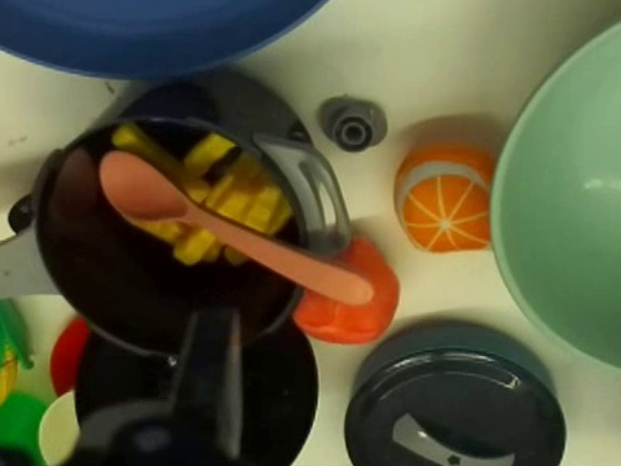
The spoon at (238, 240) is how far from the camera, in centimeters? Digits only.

39.7

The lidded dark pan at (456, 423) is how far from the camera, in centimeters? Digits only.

48.3

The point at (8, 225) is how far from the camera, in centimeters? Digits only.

48.9

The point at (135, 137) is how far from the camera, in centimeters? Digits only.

44.4

